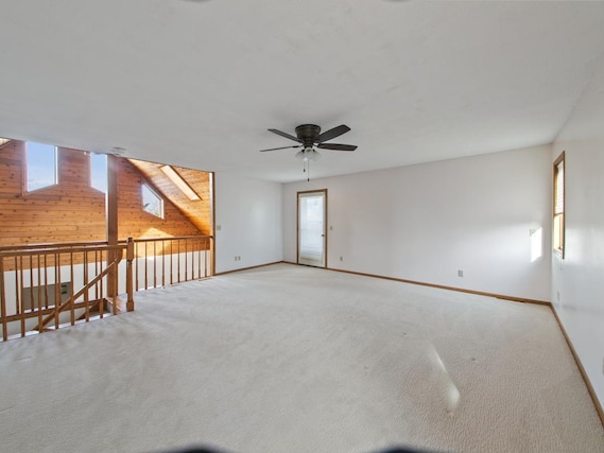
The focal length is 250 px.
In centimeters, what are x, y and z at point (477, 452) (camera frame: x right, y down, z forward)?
(93, 120, 134)

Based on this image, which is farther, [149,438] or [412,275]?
[412,275]

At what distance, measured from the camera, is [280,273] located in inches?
226

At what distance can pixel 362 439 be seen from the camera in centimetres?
141

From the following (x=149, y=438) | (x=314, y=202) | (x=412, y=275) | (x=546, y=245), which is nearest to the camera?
(x=149, y=438)

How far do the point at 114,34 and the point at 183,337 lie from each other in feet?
8.33

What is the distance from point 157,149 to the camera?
12.2 ft

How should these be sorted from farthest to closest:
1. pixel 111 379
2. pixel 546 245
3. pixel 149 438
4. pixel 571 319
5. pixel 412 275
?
pixel 412 275, pixel 546 245, pixel 571 319, pixel 111 379, pixel 149 438

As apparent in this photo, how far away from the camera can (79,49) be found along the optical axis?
1.55 m

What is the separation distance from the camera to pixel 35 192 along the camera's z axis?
17.9 feet

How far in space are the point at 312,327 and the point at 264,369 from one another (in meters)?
0.92

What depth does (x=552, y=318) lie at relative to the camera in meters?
3.08

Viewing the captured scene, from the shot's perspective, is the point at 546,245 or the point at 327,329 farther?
the point at 546,245

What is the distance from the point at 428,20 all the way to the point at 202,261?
6949 mm

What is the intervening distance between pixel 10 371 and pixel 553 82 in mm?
4834

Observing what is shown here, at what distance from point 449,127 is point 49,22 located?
133 inches

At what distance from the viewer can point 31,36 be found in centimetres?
144

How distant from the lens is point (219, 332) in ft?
9.00

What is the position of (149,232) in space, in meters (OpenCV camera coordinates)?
(-4.36, 0.18, 7.23)

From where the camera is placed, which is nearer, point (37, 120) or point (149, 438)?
point (149, 438)

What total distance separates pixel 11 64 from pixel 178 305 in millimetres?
2919

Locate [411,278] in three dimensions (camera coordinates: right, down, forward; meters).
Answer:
(2.06, 0.98, 4.77)

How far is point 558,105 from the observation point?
7.62 ft
